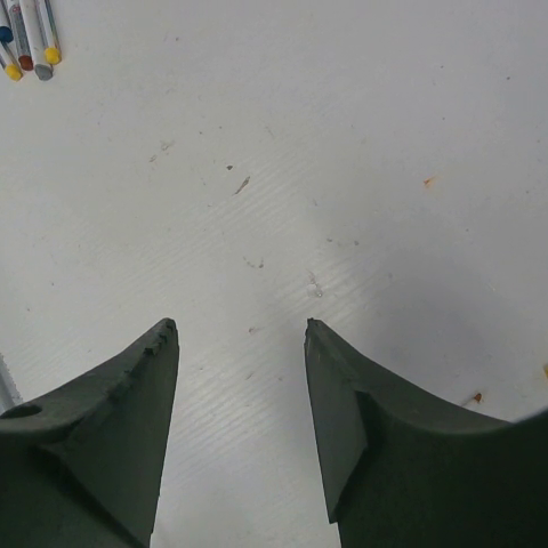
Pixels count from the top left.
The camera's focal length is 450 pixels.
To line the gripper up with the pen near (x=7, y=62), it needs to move 7.6 inches left.
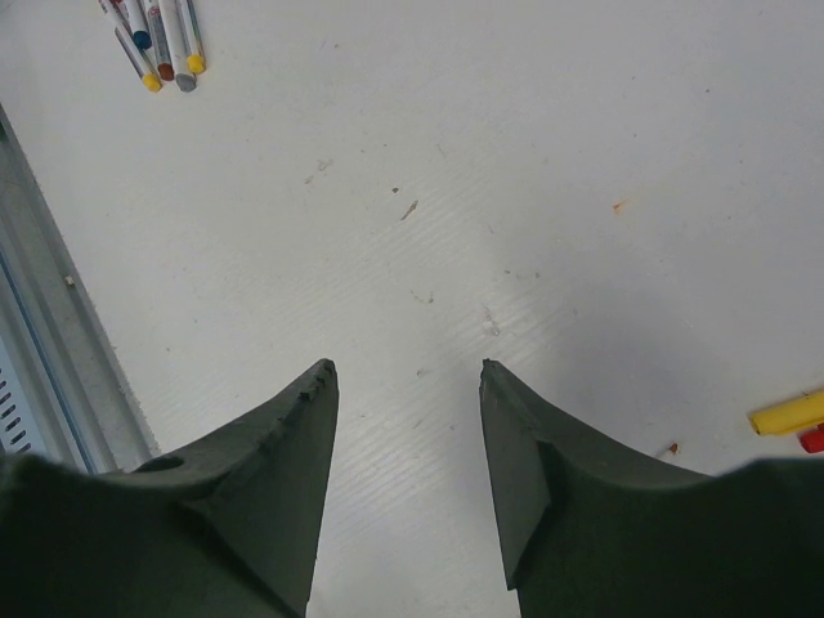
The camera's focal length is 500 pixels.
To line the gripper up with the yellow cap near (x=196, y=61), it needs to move 6.0 inches left.
